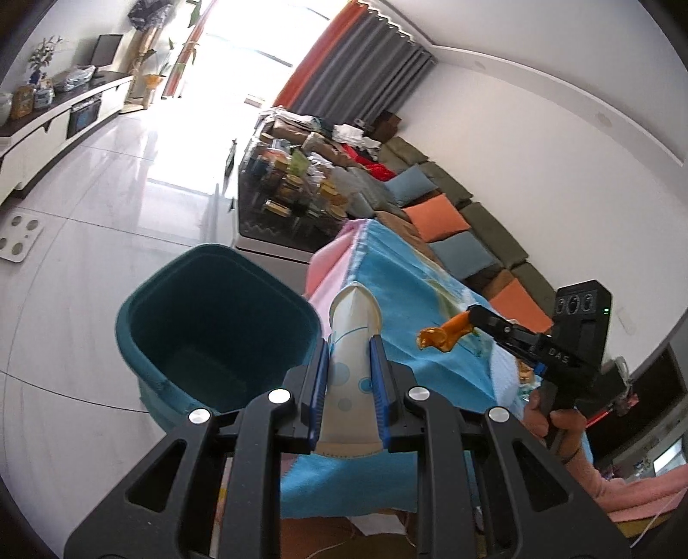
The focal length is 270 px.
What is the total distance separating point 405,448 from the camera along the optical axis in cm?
6.8

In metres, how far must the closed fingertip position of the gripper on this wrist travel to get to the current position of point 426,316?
0.298

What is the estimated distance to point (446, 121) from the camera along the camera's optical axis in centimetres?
270.2

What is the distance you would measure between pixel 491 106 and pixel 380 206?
201.7 cm

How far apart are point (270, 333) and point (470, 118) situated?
3.272 meters

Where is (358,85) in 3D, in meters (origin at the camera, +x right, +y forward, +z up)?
(0.206, 3.001, 2.692)

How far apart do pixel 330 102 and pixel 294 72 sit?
0.687 metres

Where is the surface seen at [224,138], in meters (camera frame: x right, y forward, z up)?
(-1.258, 2.281, 1.448)

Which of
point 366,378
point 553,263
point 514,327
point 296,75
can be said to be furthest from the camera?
point 296,75

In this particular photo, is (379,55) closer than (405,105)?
Yes

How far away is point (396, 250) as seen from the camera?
0.512m

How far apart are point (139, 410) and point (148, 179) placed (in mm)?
1388

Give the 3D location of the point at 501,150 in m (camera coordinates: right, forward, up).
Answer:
(1.619, 2.137, 1.300)

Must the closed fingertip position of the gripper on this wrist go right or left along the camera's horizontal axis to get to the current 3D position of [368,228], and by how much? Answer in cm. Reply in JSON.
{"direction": "right", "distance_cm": 4.9}

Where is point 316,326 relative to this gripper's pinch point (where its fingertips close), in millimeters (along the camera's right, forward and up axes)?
(-38, 234, -35)

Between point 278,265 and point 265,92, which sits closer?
point 278,265

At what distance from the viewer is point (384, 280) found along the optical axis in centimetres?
40.8

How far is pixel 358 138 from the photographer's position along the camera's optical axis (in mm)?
2876

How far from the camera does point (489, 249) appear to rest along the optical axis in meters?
1.913

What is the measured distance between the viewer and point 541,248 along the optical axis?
1764 millimetres

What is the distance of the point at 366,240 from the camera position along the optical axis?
1.538ft

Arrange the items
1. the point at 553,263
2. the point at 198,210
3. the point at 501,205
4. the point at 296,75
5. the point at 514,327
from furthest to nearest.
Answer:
the point at 296,75 > the point at 501,205 > the point at 553,263 > the point at 198,210 > the point at 514,327

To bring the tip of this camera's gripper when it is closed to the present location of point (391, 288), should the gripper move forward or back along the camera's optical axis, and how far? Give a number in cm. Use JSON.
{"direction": "forward", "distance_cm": 27.1}

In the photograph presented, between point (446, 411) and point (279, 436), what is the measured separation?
5.1 cm

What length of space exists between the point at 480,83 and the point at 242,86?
127.60 inches

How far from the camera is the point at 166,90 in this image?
203.8cm

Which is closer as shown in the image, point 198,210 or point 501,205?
point 198,210
